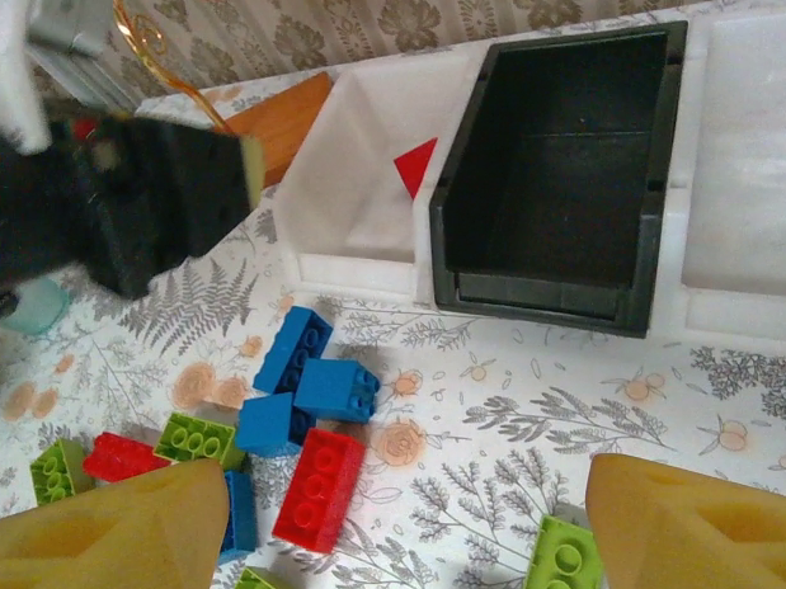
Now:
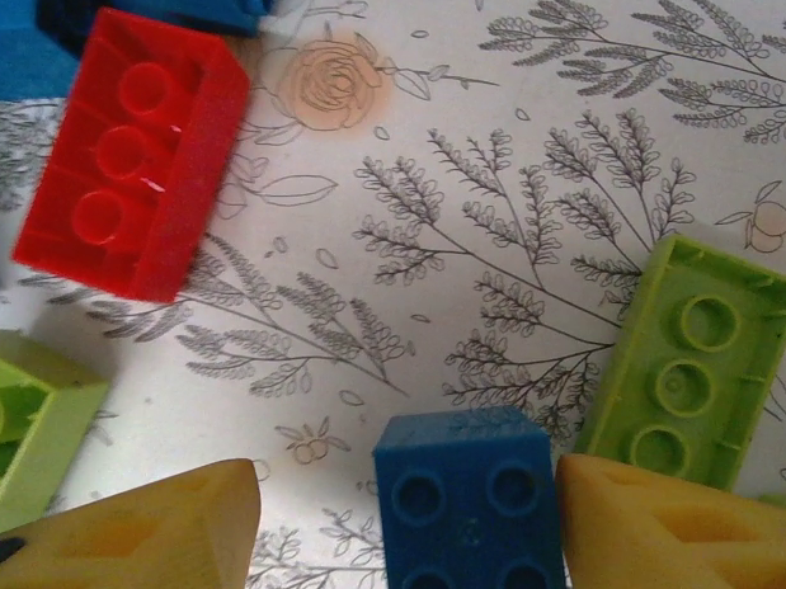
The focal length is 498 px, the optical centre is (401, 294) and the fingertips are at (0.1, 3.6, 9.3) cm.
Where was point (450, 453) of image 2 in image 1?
out of view
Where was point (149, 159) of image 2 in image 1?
[324, 487]
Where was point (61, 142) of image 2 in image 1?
[292, 483]
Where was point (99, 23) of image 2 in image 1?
[309, 434]
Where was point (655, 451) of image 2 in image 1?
out of view
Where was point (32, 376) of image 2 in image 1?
[274, 587]
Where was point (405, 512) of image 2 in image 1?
out of view
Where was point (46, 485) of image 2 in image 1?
out of view
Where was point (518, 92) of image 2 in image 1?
[480, 442]
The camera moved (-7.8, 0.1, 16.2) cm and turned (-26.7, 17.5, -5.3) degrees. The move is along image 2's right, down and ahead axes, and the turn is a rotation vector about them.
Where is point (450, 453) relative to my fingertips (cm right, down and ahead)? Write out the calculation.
In image 1: out of view, so can't triangulate
Depth ≈ 8.6 cm
Right of the camera = (x − centre x) × depth / focal length = (450 − 401) × 8.6 / 498 = 0.8 cm
Down from the camera = (y − centre y) × depth / focal length = (453 − 294) × 8.6 / 498 = 2.7 cm
Offset = (right, down, depth) − fingertips = (0.8, 2.7, 8.6) − (0.1, 3.6, 9.3) = (0.7, -0.9, -0.7) cm
Between the fingers? maybe
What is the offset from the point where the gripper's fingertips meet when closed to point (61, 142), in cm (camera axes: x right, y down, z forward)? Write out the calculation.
In image 1: (292, 483)
Lens distortion: too large to triangulate
Depth ≈ 11.4 cm
Right of the camera = (x − centre x) × depth / focal length = (61 − 401) × 11.4 / 498 = -7.8 cm
Down from the camera = (y − centre y) × depth / focal length = (142 − 294) × 11.4 / 498 = -3.5 cm
Offset = (right, down, depth) − fingertips = (-7.8, -3.5, 11.4) − (0.1, 3.6, 9.3) = (-7.9, -7.1, 2.1) cm
Between the fingers? no
